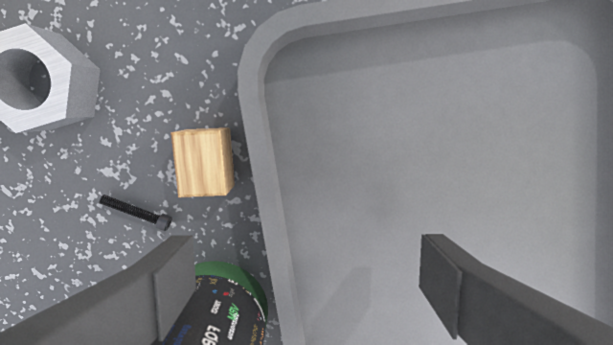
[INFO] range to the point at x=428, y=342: 18.4 cm
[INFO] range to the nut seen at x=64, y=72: 13.9 cm
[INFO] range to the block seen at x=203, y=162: 14.5 cm
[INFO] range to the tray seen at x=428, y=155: 16.5 cm
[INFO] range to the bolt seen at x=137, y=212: 16.6 cm
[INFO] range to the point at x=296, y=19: 13.1 cm
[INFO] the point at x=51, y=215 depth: 17.1 cm
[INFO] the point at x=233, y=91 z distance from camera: 16.1 cm
